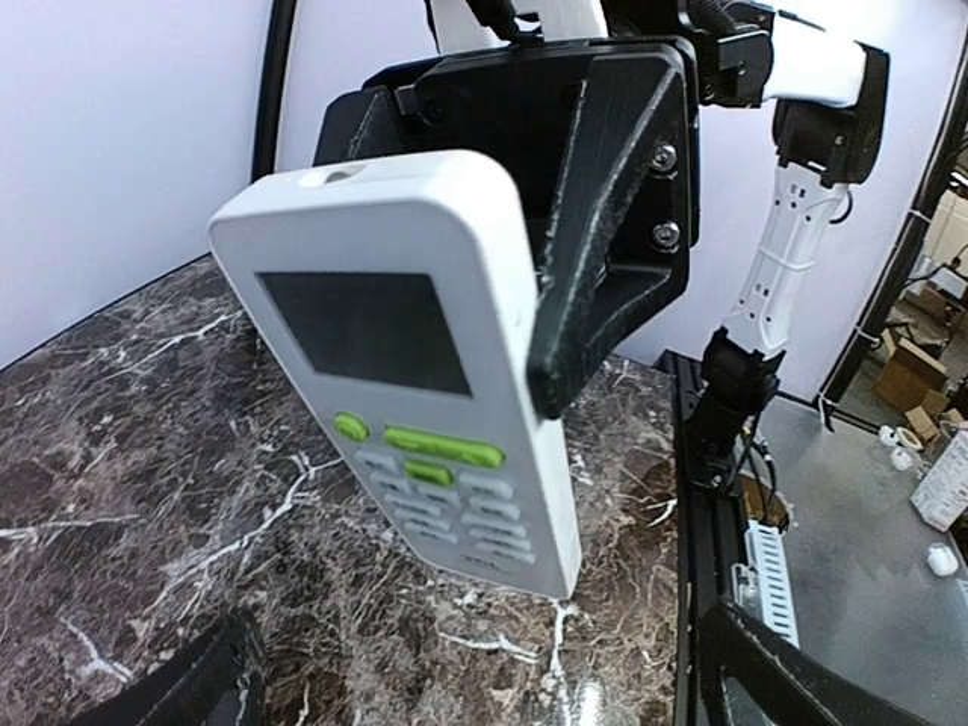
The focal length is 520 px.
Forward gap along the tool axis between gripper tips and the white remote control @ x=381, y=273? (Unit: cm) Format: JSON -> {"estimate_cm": 1.0}
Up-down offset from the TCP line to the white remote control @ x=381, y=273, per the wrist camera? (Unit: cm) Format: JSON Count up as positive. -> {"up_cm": 6.9}
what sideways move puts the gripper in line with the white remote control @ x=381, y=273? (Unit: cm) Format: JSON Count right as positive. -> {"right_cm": -1.5}
